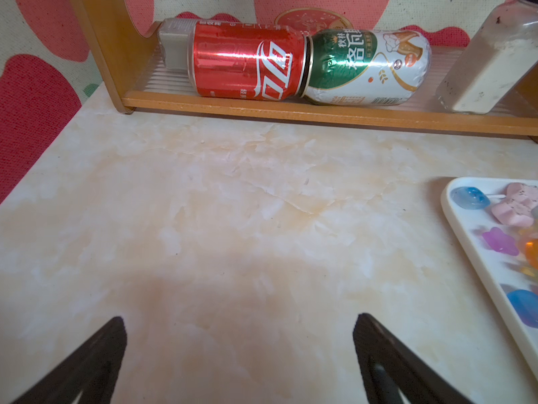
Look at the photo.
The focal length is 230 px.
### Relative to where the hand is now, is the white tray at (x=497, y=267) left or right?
Right

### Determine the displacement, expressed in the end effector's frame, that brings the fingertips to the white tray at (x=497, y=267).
Right by 19.4 centimetres / down by 3.0 centimetres / forward by 6.5 centimetres

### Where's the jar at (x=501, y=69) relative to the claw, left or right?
Right

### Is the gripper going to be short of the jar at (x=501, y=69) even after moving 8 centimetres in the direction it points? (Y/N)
Y

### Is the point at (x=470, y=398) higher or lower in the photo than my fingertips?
Lower

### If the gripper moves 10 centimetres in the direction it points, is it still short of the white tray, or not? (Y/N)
N

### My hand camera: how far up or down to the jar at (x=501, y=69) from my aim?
Up by 9.3 centimetres

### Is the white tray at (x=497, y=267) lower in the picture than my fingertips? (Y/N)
N

